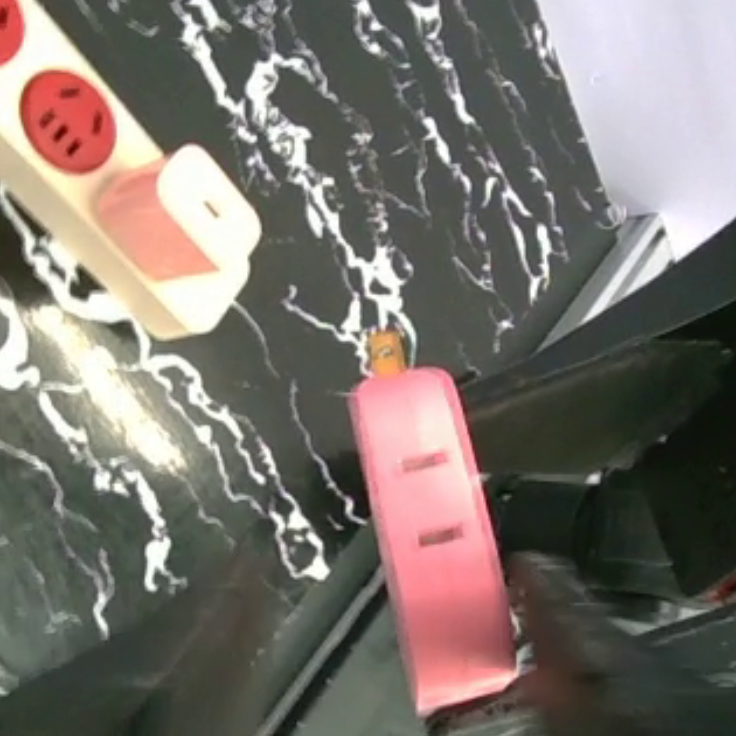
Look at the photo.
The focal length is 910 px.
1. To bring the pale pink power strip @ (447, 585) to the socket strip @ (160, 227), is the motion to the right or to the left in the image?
Left
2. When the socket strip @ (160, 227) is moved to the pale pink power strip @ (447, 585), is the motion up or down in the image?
Down
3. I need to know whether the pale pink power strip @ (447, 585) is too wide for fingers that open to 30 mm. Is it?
No
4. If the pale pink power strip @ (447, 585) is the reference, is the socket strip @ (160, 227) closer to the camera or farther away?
Farther
